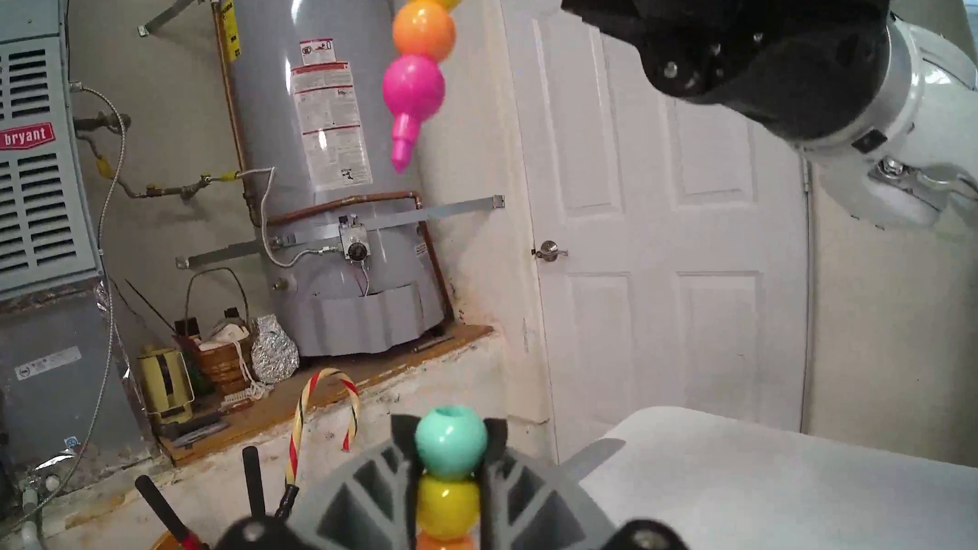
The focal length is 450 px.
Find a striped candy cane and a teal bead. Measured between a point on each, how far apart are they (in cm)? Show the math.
Striped candy cane: at (298, 421), depth: about 98.5 cm
Teal bead: at (450, 436), depth: about 10.9 cm
Gap across the image: about 39.4 cm
Depth gap = 98.5 - 10.9 = 87.6 cm
Distance = sqrt(gap across the image^2 + depth gap^2) = sqrt(39.4^2 + 87.6^2) = 96.1 cm
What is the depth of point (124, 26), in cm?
133.7
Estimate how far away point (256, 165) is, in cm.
135.2
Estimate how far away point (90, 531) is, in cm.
80.4
